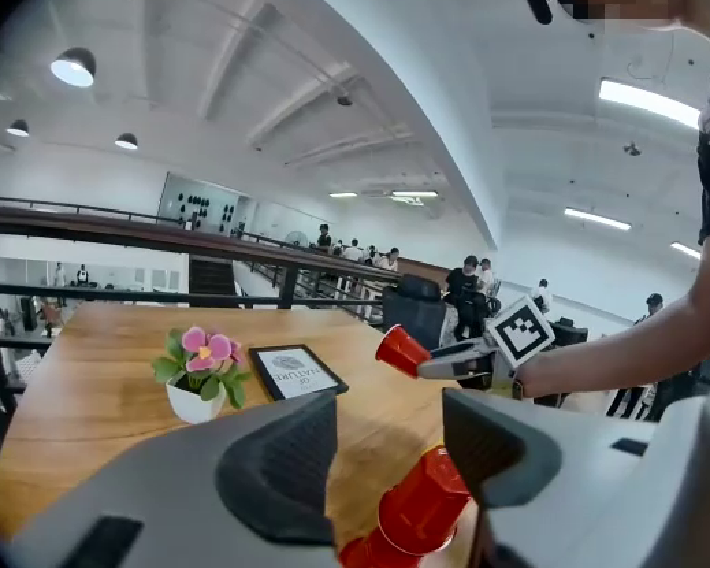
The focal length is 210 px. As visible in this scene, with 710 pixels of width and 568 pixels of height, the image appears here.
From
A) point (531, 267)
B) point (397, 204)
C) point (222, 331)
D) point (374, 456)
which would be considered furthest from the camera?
point (397, 204)

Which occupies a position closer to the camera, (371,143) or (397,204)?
(371,143)

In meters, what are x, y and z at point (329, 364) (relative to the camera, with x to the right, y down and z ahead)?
(-0.069, 0.204, 0.507)

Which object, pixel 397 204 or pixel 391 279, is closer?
pixel 391 279

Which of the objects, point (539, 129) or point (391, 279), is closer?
point (391, 279)

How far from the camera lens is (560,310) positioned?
277.1 centimetres

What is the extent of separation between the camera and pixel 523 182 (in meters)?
2.81

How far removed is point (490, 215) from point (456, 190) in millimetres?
1152

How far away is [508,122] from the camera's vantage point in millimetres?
1822

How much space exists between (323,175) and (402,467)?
21.047 ft

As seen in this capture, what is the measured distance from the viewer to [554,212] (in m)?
2.95

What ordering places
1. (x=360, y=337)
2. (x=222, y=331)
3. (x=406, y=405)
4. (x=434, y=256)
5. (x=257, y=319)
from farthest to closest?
1. (x=434, y=256)
2. (x=360, y=337)
3. (x=257, y=319)
4. (x=222, y=331)
5. (x=406, y=405)

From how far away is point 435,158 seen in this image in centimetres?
162.2

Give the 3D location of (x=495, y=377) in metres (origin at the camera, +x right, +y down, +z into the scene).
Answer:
(0.173, 0.118, 0.207)

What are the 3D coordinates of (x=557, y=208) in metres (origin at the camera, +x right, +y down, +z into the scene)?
(3.942, -1.572, 2.825)

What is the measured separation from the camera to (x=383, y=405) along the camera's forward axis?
386 millimetres

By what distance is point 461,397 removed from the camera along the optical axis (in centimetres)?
7.2

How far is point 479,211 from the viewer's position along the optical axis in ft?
7.85

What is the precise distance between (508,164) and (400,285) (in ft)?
10.50

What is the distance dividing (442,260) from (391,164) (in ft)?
8.03

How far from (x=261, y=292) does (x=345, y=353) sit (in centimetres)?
371.4

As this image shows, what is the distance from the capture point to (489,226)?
2834 millimetres

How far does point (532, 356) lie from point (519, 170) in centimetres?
401.2
